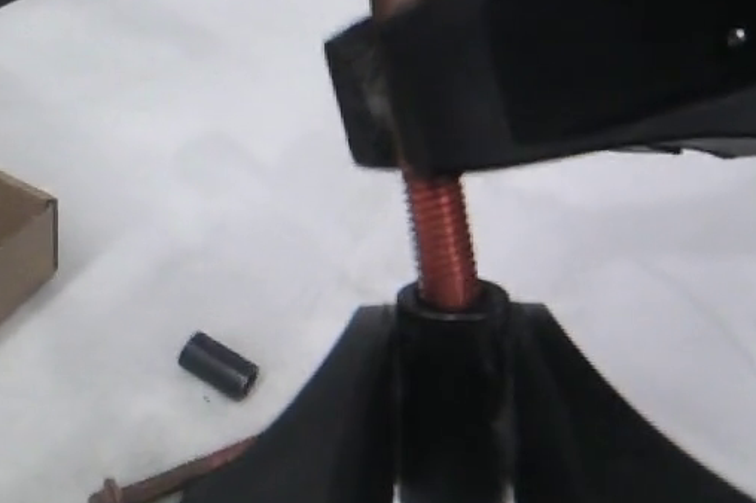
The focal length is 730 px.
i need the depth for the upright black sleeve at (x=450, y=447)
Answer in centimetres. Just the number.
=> 10.0
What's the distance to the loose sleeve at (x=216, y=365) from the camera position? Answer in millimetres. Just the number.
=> 335
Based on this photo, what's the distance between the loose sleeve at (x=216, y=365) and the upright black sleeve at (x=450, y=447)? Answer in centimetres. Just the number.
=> 26.2
